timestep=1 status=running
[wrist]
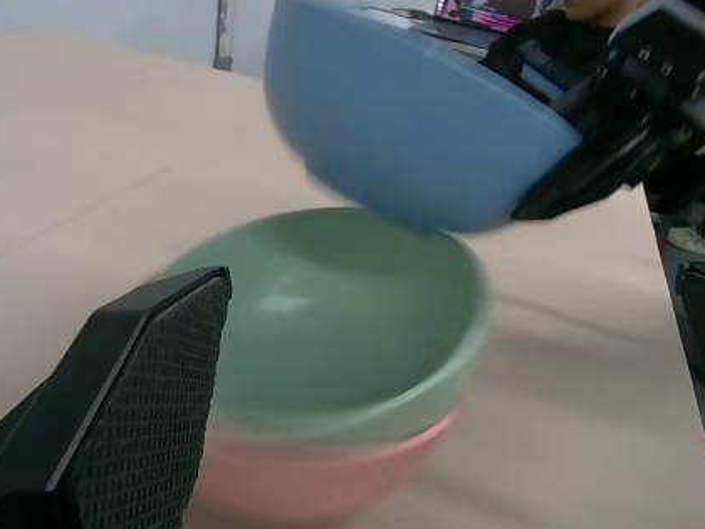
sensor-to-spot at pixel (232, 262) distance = 27.9 cm
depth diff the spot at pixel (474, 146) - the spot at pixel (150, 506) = 15.1 cm
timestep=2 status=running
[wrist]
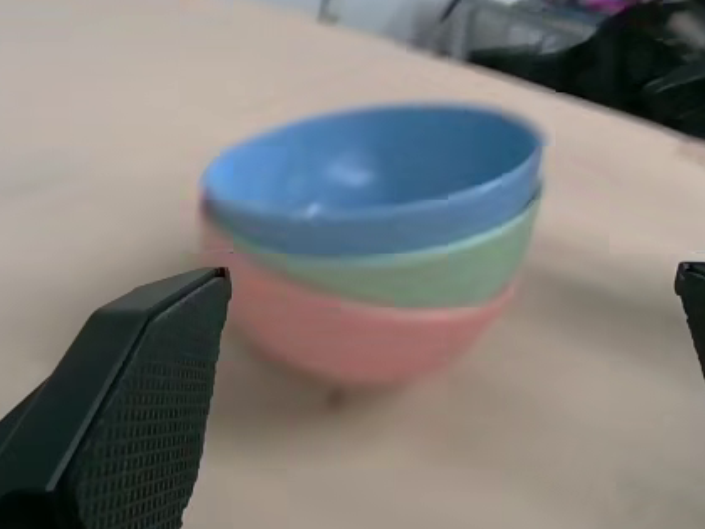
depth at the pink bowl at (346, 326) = 22.7 cm
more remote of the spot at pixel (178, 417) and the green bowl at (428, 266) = the green bowl at (428, 266)
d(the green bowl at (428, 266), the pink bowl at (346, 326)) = 3.5 cm
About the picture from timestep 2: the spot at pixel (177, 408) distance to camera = 8.2 cm
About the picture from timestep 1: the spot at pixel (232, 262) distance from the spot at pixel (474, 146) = 11.3 cm
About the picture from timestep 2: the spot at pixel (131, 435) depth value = 7.0 cm
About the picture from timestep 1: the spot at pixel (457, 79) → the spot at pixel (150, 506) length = 17.2 cm
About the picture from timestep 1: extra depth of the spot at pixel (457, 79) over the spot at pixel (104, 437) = 14.7 cm
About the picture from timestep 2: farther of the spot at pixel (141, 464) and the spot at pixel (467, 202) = the spot at pixel (467, 202)
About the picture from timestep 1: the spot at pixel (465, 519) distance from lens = 26.5 cm
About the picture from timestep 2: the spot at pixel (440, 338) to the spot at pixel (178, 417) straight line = 16.3 cm
